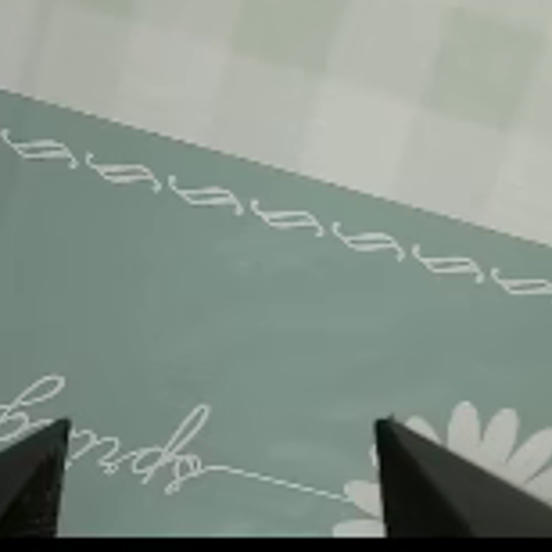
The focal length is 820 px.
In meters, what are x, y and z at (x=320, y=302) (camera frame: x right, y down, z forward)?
(0.019, 0.012, 0.362)

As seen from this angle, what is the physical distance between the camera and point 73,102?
33.7 cm

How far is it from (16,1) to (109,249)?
10.8cm

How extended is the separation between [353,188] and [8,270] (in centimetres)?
15.3

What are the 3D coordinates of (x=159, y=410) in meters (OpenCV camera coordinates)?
(-0.052, 0.061, 0.366)

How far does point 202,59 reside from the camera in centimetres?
33.7

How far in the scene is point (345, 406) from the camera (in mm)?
371

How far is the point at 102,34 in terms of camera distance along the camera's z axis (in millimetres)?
332

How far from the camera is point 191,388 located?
0.365 m

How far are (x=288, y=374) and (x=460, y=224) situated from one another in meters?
0.099

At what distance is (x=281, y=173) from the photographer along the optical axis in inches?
13.79

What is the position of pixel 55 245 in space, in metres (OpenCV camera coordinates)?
(-0.095, -0.013, 0.349)

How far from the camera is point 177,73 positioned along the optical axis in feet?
1.107

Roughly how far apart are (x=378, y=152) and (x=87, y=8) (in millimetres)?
133

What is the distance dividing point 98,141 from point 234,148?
57mm

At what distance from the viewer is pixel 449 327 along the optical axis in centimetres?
36.7

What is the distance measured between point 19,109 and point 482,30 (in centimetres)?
19.3

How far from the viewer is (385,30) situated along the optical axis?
1.112ft
